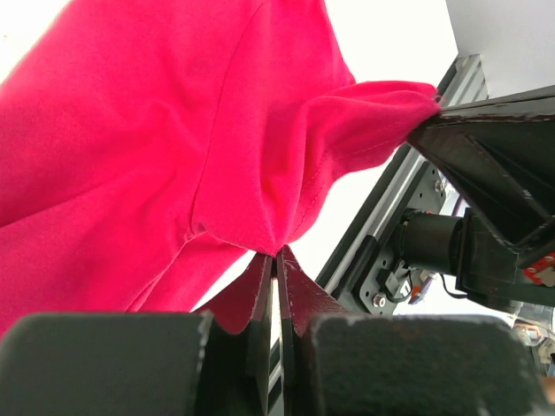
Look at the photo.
Please tell me the depth of the spot at column 254, row 156 as seen from the camera. (Unit: inches) Reply in plain English.
Answer:
The depth of the spot at column 254, row 156 is 7.4 inches.
Could you figure out which of the spot at column 58, row 118 and the spot at column 306, row 149 is farther away? Reply in plain English.
Answer:
Of the spot at column 58, row 118 and the spot at column 306, row 149, the one sitting further away is the spot at column 306, row 149.
What's the straight distance from the spot at column 58, row 118 over to the spot at column 445, row 103, in inches? Reply in plain English.
Answer:
A string stretched from the spot at column 58, row 118 to the spot at column 445, row 103 would measure 17.9 inches.
Estimate the true distance between the spot at column 111, row 79 and the spot at column 254, row 156. (Unit: inches) Reply in plain English.
Answer:
Straight-line distance, the spot at column 111, row 79 to the spot at column 254, row 156: 3.3 inches.
